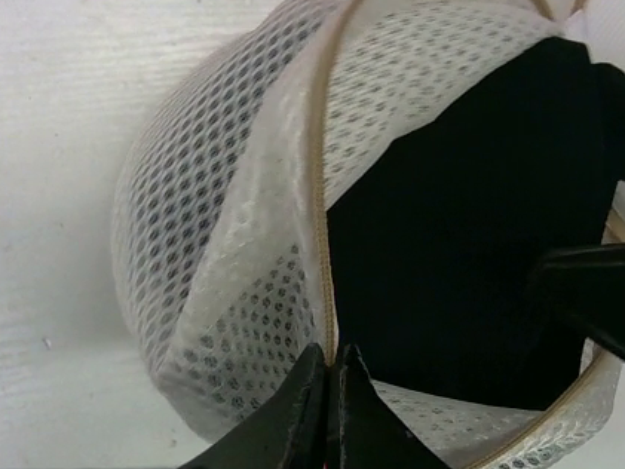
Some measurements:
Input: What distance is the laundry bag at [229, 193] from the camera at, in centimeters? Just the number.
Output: 14.4
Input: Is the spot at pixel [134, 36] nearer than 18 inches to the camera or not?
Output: yes
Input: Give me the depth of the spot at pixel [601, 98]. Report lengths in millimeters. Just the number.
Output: 174
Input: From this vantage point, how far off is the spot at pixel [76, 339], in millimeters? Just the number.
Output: 222
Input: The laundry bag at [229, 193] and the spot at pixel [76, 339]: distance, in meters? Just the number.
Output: 0.114
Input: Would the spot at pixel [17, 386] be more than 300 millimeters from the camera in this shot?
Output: no
